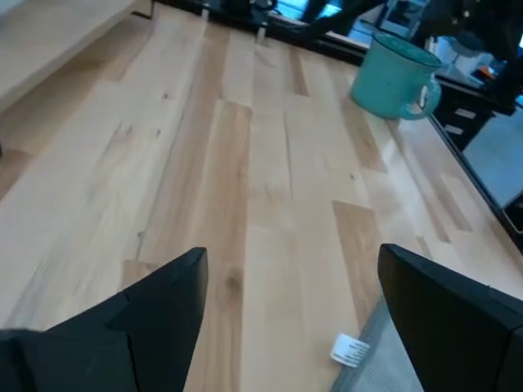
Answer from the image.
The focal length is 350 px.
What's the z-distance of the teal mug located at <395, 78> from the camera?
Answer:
51.5 centimeters
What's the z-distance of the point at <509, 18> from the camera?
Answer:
41.8 centimeters
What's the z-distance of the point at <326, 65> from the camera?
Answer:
67.1 centimeters
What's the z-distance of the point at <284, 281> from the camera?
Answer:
26.6 centimeters
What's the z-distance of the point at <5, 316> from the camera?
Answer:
19.0 centimeters
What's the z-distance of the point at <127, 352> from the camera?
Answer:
5.7 centimeters
